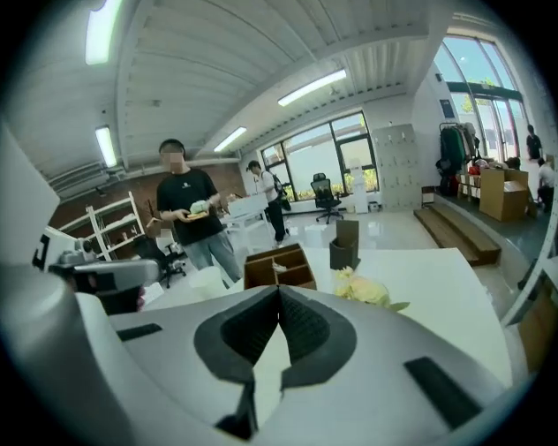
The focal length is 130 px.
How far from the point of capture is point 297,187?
167.56 inches

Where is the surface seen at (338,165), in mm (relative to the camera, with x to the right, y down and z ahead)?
(1632, -1568, 3295)

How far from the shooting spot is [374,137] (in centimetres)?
208.8

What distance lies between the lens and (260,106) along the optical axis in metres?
2.254

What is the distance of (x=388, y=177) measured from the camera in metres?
2.219

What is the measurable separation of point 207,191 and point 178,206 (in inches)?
9.95

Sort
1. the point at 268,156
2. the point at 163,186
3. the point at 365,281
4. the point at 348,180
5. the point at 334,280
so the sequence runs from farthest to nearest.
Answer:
the point at 268,156 > the point at 348,180 > the point at 163,186 > the point at 334,280 > the point at 365,281

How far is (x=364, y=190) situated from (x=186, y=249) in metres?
3.251

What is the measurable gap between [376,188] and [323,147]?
1815 millimetres

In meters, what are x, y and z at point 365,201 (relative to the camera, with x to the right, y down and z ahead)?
(1.936, -0.473, 2.673)

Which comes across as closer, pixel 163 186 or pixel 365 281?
pixel 365 281

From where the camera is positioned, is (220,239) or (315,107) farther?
(315,107)

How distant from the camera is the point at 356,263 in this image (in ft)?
1.328

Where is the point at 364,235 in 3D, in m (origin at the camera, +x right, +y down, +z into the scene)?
(1.369, 0.202, 1.926)

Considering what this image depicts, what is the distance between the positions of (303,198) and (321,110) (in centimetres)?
260.1

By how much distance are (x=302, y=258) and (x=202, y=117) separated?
3.078 meters

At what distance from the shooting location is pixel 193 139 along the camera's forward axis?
260.7 cm

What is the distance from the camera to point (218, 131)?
2381mm

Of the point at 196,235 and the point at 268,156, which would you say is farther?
the point at 268,156

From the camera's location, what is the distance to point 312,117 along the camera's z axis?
2.881m

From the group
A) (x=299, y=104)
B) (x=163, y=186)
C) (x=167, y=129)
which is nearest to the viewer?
(x=163, y=186)

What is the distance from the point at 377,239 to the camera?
1679 mm

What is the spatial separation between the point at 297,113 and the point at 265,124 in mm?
923
